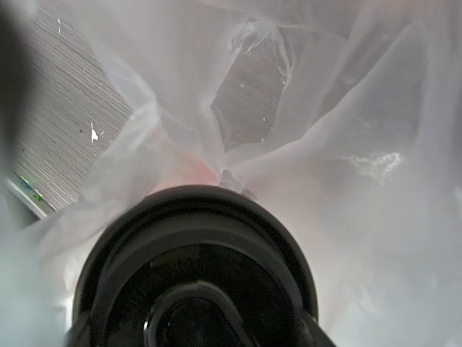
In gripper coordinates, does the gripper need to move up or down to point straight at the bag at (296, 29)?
up

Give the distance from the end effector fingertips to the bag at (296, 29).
0.231 meters

